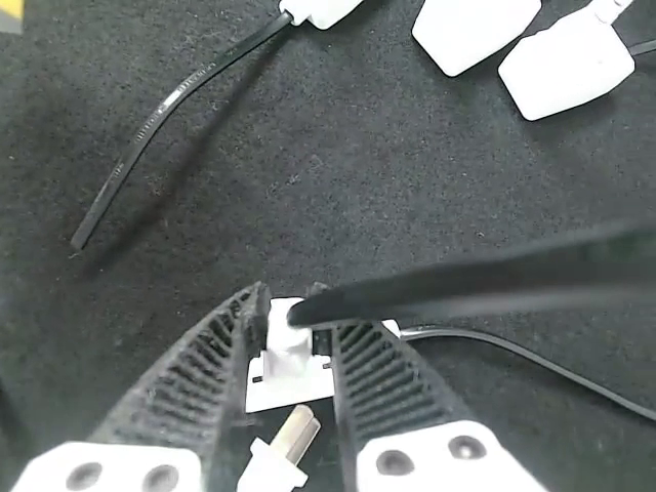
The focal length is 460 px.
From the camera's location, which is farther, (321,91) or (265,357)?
(321,91)

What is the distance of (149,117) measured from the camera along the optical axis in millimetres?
174

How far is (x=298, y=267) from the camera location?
0.166 metres

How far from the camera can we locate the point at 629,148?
0.197 meters

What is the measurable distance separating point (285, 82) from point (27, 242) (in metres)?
0.110

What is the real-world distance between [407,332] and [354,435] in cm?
8.4

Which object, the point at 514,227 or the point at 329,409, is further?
the point at 514,227

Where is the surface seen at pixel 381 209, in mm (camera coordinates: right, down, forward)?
(23, -11, 176)

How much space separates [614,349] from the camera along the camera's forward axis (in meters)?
0.173

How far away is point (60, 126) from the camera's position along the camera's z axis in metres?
0.170

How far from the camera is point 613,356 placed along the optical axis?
172 mm

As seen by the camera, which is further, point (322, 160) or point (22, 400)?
point (322, 160)

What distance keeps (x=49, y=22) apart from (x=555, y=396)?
0.768 ft

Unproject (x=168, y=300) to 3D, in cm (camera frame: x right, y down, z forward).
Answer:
(-5.2, 2.1, 15.8)

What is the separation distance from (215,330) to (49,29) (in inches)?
5.81

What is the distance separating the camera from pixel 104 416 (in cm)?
14.7

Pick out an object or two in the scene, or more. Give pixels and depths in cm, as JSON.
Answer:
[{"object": "white plug", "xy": [287, 358], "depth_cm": 11.9}]

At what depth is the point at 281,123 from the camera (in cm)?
18.0
